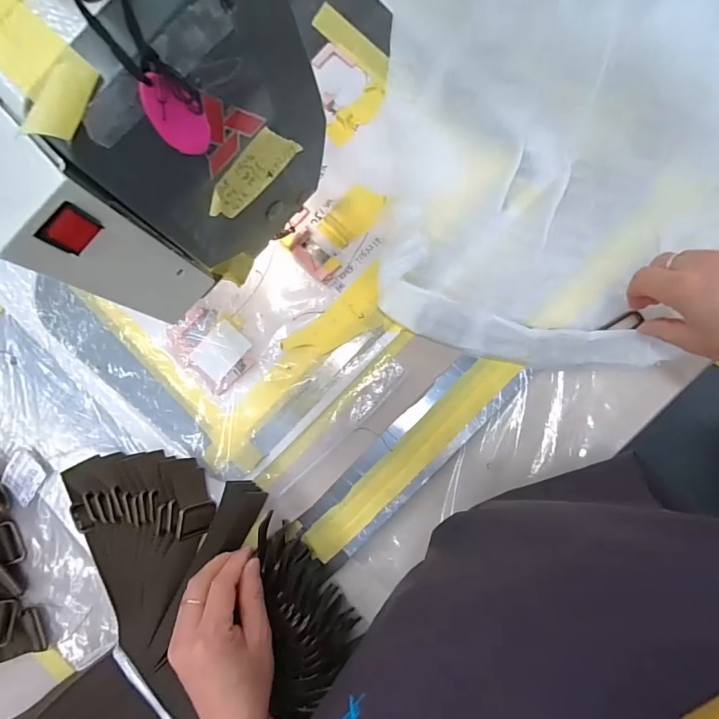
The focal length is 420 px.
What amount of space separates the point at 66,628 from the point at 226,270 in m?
0.390

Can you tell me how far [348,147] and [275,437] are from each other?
282 millimetres

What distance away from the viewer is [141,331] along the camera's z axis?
416 mm

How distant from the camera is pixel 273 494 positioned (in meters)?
0.379

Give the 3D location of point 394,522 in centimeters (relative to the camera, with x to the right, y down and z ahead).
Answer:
(3.2, 14.7, 37.2)

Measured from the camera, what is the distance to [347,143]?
420 mm

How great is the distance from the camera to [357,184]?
41.2 centimetres

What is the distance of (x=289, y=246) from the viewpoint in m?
0.403

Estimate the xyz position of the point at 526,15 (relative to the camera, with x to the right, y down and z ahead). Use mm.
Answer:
(134, -275, 369)

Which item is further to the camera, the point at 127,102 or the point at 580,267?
the point at 580,267

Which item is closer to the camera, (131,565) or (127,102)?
(127,102)

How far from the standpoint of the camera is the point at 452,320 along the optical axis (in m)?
0.374

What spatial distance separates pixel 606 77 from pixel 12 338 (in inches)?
23.03

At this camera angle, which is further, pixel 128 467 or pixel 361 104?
pixel 361 104

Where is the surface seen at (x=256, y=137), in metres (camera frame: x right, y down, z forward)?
(-0.050, -0.106, 0.214)

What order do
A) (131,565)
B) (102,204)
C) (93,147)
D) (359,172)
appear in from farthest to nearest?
(359,172) > (131,565) > (102,204) > (93,147)

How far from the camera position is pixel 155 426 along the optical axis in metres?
0.399

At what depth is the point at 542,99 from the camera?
0.379 m

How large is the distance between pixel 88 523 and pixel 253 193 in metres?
0.322

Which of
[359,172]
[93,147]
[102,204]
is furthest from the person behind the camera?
[359,172]

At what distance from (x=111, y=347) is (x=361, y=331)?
0.248m

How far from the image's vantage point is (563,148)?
381 millimetres

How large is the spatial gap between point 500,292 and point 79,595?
0.493 meters
